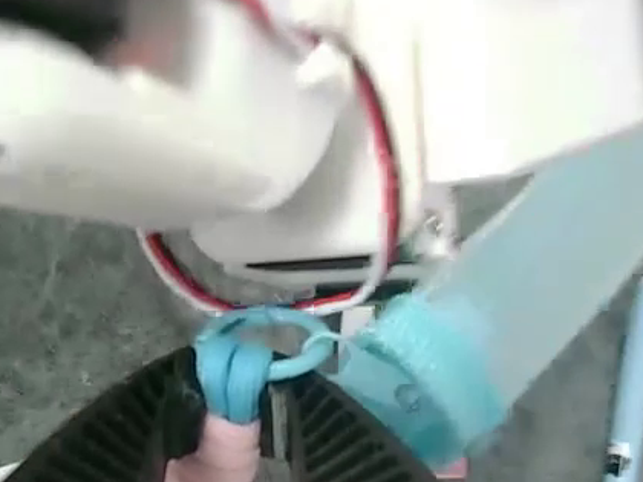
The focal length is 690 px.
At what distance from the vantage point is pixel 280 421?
0.391 ft

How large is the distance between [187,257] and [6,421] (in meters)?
0.081

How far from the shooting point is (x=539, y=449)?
0.268 m

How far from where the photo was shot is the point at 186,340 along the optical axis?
0.240 meters

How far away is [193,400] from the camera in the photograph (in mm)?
118

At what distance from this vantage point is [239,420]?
120 millimetres

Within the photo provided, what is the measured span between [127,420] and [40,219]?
151 millimetres

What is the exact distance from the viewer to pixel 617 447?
276mm

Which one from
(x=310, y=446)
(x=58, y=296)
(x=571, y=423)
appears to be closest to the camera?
(x=310, y=446)

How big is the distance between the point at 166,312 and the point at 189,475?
0.121m

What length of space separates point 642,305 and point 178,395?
233 millimetres

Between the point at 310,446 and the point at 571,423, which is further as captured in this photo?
the point at 571,423

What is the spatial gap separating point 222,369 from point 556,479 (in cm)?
19.4

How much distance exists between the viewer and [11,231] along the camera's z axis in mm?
232

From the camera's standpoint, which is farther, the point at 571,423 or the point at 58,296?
the point at 571,423

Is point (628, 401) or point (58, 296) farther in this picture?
point (628, 401)

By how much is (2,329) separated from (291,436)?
0.154 metres

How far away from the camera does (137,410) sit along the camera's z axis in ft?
0.356

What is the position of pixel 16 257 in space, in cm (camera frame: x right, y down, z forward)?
(-10.5, 0.6, 23.1)

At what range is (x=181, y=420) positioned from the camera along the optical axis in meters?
0.116

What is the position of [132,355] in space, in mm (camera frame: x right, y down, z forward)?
(-65, 40, 234)

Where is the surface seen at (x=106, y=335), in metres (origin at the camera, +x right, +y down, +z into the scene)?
(-0.074, 0.033, 0.234)

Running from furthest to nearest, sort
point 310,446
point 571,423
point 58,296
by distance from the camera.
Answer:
point 571,423 > point 58,296 > point 310,446
